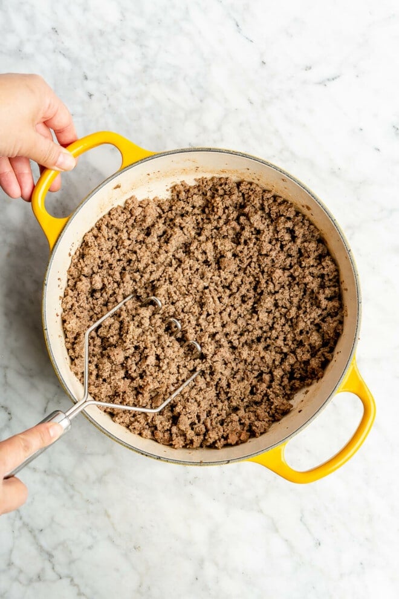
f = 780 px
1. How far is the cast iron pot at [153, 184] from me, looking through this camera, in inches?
28.1 inches
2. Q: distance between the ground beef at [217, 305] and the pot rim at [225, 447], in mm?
124 millimetres
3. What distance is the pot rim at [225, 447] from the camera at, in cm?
68.0 centimetres
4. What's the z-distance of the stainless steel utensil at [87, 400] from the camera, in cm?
64.5 centimetres
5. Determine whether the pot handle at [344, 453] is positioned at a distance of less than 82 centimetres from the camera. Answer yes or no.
yes
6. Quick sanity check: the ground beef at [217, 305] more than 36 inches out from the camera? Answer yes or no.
no
